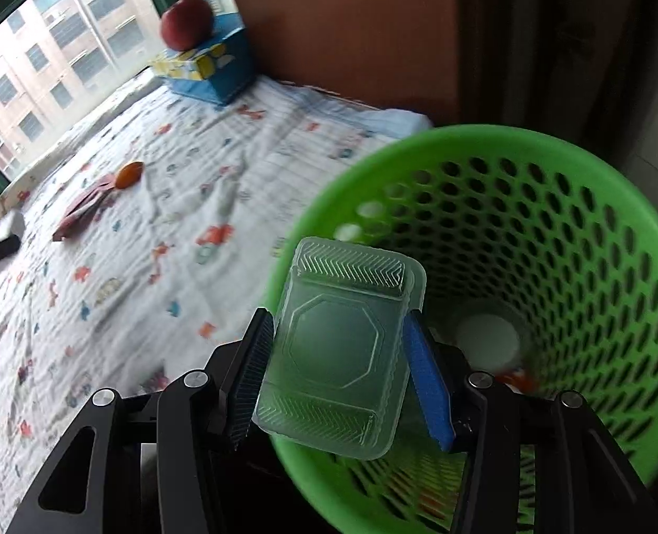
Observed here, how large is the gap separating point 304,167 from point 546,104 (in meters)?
0.470

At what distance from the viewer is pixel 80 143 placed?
1.733ft

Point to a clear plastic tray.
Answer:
(340, 342)

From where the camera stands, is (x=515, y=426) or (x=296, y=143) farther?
(x=296, y=143)

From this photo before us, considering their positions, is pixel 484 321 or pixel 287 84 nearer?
pixel 484 321

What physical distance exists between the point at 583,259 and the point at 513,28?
21.9cm

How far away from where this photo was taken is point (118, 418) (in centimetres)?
6.3

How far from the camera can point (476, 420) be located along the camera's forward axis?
0.069 metres

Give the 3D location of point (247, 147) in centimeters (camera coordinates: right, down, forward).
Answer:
(-9.0, -12.9, 33.0)

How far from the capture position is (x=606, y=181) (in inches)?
6.21

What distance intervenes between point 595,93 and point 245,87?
1.851ft

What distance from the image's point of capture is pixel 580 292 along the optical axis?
0.728ft

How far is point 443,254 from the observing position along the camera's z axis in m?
0.300

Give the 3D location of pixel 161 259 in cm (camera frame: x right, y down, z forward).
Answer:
(-16.3, -0.4, 28.5)

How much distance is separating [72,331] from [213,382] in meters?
0.330

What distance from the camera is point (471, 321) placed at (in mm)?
343

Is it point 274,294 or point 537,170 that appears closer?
point 274,294

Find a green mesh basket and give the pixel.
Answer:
[598, 222]

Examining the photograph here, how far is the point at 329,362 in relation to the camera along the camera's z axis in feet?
0.410
